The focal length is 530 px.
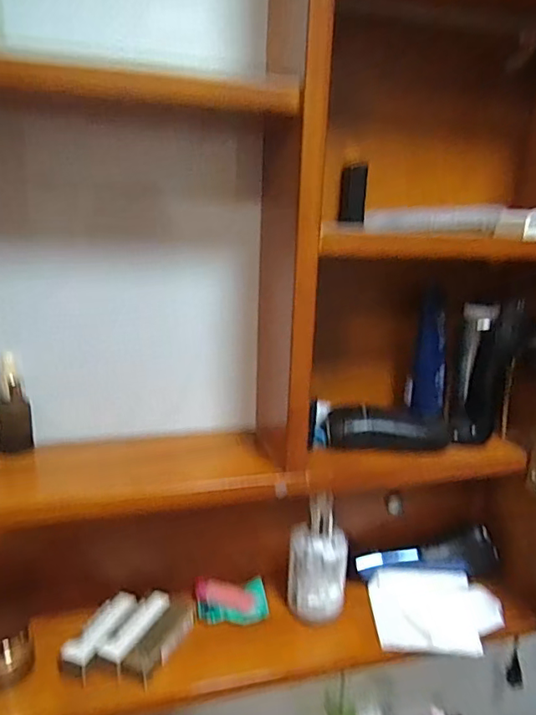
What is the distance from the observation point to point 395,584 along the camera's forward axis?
0.565 m

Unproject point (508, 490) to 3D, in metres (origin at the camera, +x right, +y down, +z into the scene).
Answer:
(0.253, 0.140, 0.562)

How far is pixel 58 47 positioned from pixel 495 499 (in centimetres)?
59.3

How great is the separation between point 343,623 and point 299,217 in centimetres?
38.5

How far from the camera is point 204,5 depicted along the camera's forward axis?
43.6cm

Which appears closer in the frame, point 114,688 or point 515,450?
point 114,688

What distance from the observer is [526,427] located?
508mm

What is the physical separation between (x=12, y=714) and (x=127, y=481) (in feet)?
0.691

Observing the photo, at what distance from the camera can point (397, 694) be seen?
2.400 feet

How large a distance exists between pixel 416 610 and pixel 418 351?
10.24 inches

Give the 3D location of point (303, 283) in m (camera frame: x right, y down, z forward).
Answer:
(0.027, -0.056, 0.400)

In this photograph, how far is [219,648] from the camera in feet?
1.615

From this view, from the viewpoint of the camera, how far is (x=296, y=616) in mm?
518

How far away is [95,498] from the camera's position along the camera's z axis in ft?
1.609

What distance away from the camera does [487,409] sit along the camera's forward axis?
1.687ft

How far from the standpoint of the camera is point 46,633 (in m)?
0.487

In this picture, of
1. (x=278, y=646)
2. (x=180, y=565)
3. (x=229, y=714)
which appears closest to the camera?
(x=278, y=646)

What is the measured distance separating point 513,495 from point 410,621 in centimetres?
16.8

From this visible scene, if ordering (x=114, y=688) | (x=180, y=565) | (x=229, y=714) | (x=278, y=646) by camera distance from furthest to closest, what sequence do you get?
(x=229, y=714), (x=180, y=565), (x=278, y=646), (x=114, y=688)

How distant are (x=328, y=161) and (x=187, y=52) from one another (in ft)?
0.491

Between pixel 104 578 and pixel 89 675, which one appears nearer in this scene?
pixel 89 675

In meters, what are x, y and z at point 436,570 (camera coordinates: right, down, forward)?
(0.181, 0.229, 0.573)

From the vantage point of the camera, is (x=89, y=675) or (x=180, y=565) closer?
(x=89, y=675)
